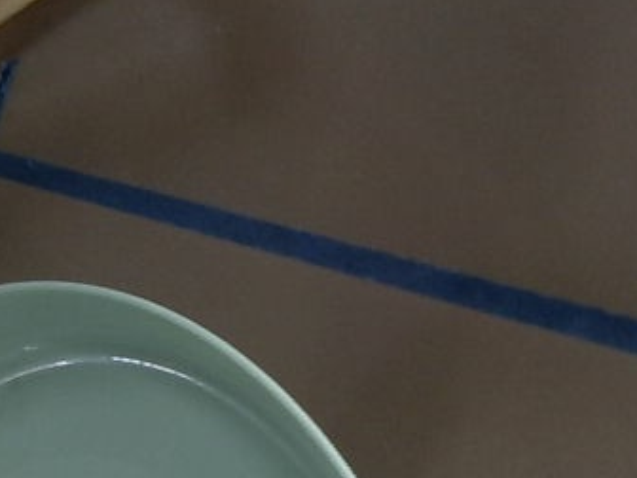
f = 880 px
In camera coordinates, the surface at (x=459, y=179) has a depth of 28.2cm.
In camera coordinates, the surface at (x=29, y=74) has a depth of 35.9cm.
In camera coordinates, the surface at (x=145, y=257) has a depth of 32.6cm.
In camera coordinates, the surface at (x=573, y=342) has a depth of 26.0cm.
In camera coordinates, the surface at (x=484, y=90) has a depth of 28.5cm.
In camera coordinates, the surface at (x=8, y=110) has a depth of 36.0cm.
